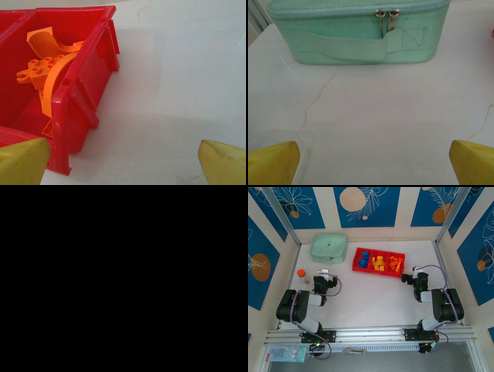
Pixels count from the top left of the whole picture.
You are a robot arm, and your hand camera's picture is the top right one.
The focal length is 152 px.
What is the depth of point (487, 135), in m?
0.15
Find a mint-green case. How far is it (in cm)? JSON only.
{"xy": [359, 34], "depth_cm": 19.7}
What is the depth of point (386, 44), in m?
0.20
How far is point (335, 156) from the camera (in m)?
0.15
